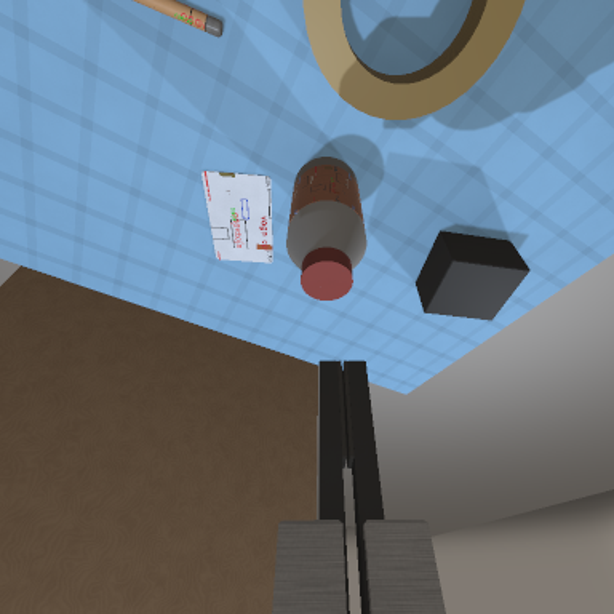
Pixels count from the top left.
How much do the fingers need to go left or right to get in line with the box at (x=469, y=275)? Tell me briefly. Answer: 11.6 centimetres to the right, roughly.
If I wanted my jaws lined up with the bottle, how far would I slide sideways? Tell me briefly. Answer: Probably 0.4 centimetres to the left.
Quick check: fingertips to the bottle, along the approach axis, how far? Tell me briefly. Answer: The bottle: 9.3 centimetres.
